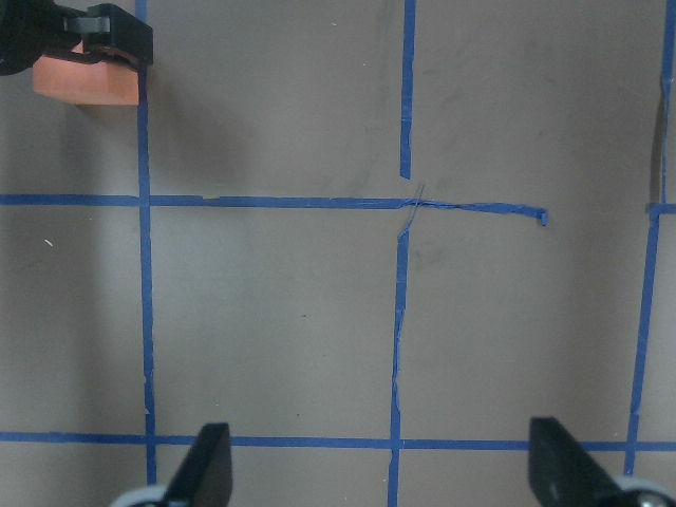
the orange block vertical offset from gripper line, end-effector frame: Up 6.8 in.
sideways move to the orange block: Left 8.0 in.
